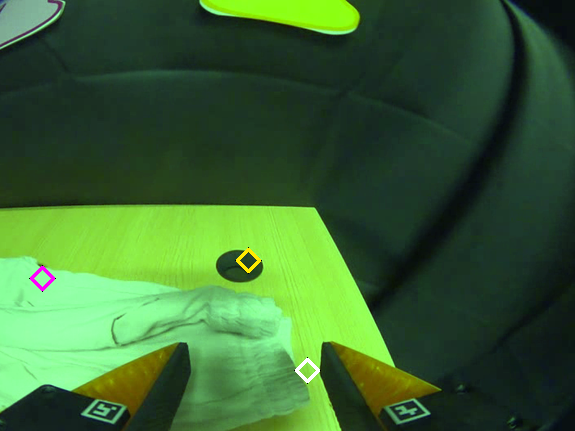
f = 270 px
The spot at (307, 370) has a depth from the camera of 192 millimetres.
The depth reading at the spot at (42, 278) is 186 millimetres.
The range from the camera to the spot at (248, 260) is 304 millimetres.
